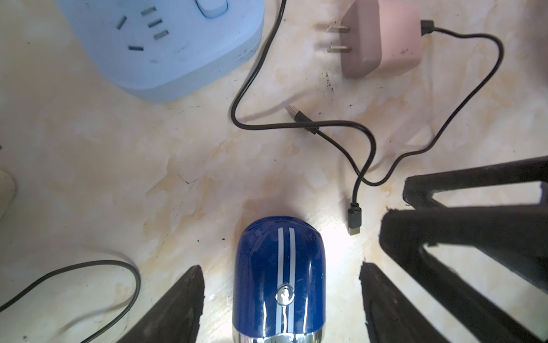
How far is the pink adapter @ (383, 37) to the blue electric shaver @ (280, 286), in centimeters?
about 15 cm

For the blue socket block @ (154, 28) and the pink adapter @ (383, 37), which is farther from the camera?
the pink adapter

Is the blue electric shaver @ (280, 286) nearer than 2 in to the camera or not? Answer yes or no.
no

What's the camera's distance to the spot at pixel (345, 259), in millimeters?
about 163 mm

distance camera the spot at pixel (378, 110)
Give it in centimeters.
about 16 cm

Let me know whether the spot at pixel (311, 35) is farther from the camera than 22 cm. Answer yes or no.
no

